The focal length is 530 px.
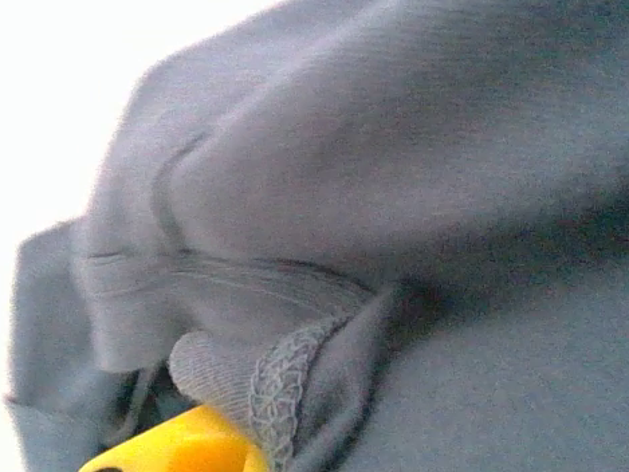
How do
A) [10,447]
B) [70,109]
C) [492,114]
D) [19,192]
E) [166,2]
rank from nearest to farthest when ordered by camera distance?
[492,114]
[10,447]
[19,192]
[70,109]
[166,2]

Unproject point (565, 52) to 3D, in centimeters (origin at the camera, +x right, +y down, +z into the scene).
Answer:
(2.8, -2.1, 6.0)

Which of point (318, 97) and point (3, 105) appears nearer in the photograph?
point (318, 97)

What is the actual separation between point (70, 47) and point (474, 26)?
1.001ft

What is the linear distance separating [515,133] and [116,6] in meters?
0.34

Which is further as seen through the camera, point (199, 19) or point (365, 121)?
point (199, 19)

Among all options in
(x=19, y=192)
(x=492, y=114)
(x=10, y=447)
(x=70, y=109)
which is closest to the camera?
(x=492, y=114)

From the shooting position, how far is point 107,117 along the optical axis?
0.941 ft

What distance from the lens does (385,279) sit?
0.237 feet

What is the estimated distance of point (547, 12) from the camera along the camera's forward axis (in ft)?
0.19

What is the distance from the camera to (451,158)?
0.07 metres

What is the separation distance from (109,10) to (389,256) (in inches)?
12.86

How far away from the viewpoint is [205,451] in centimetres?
7.2

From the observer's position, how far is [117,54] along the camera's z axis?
30.9 centimetres

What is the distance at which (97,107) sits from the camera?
287mm

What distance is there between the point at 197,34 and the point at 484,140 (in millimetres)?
316

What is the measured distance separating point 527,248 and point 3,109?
0.29 meters

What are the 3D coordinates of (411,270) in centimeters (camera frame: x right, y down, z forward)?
(1.3, 0.4, 7.0)

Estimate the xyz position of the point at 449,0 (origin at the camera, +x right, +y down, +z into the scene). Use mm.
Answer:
(15, -27, 59)

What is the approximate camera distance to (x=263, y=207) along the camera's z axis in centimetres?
7.2

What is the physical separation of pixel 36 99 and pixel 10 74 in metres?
0.02

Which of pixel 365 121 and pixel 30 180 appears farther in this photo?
pixel 30 180

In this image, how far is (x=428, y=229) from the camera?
0.07m
